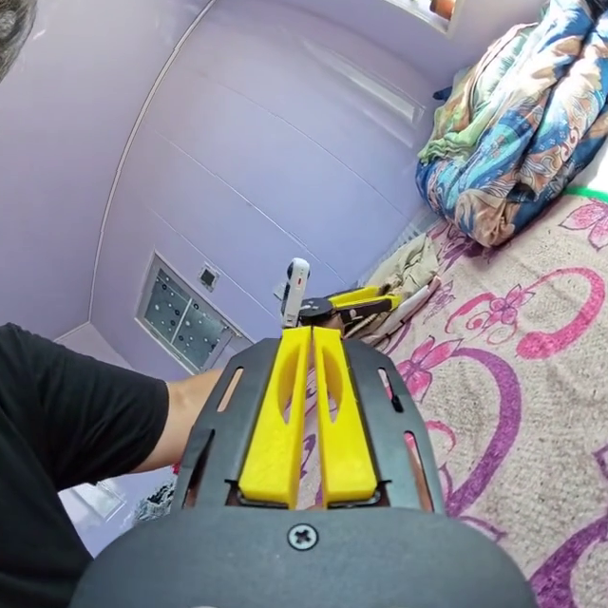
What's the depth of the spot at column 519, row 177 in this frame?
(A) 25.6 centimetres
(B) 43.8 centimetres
A
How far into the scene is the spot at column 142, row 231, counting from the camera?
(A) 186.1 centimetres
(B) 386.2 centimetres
A
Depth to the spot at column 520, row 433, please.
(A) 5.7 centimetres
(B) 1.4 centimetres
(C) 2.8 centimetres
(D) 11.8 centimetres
D
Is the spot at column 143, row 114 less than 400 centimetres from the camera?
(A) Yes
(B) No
A
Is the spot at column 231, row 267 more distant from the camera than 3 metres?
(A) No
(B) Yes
A
